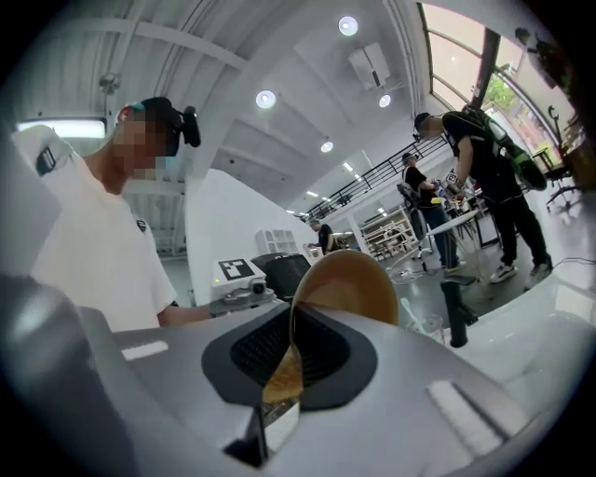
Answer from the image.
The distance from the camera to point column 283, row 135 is 5.2 m.
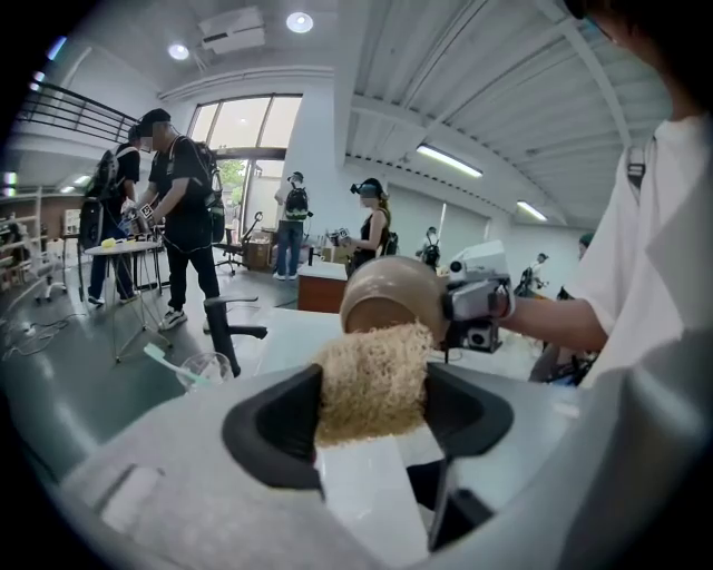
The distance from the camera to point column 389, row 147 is 2.7 m.
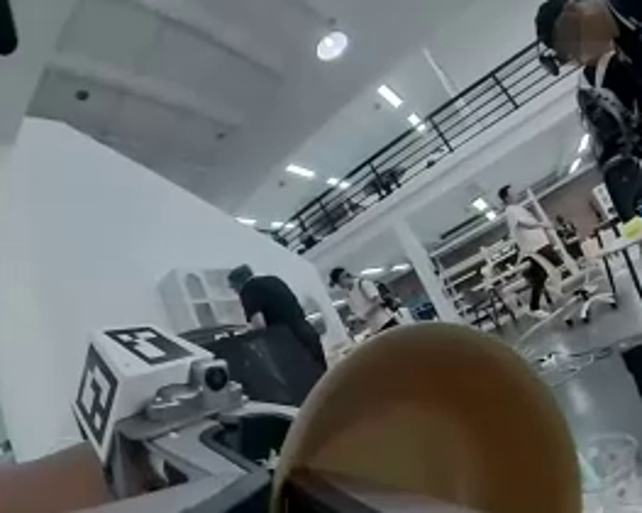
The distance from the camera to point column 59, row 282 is 2.2 m.
